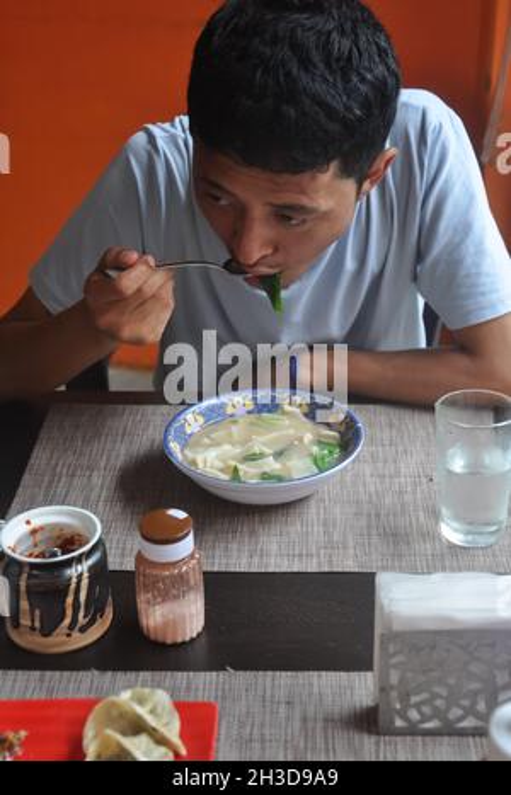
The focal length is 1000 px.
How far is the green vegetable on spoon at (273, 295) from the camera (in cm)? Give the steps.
Edge pixels: (268, 275), (276, 312)
Real size across the line of sight ≈ 6.2 cm
Size in the image = sqrt((276 - 268)^2 + (312 - 275)^2) = 38 px
Distance = focal length * real size / size in the image = 1000 * 6.2 / 38 = 163.2 cm
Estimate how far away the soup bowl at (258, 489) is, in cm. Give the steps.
Edge pixels: (164, 430), (352, 461)
Real size across the line of sight ≈ 27.0 cm
Size in the image = sqrt((352 - 164)^2 + (461 - 430)^2) = 191 px
Distance = focal length * real size / size in the image = 1000 * 27.0 / 191 = 141.4 cm
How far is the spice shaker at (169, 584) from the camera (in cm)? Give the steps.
Edge pixels: (166, 508), (172, 645)
Real size across the line of sight ≈ 14.7 cm
Size in the image = sqrt((172 - 166)^2 + (645 - 508)^2) = 137 px
Distance = focal length * real size / size in the image = 1000 * 14.7 / 137 = 107.3 cm
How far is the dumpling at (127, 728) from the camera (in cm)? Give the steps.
Edge pixels: (84, 724), (181, 723)
Real size across the line of sight ≈ 9.2 cm
Size in the image = sqrt((181 - 84)^2 + (724 - 723)^2) = 97 px
Distance = focal length * real size / size in the image = 1000 * 9.2 / 97 = 94.8 cm
